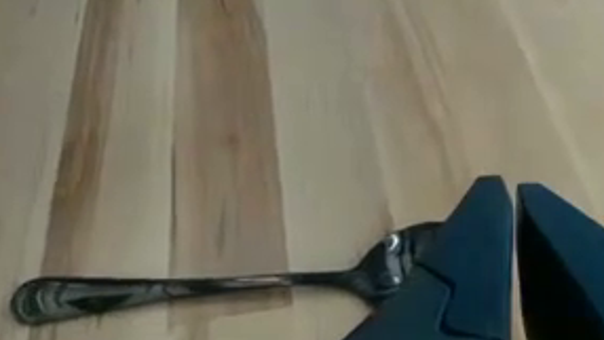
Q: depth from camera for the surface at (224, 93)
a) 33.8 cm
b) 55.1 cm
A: a) 33.8 cm
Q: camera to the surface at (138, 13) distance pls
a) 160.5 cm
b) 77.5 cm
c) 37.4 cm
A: c) 37.4 cm
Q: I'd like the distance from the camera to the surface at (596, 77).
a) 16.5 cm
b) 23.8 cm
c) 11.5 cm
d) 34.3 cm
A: d) 34.3 cm
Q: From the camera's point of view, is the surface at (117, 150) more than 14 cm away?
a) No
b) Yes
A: b) Yes
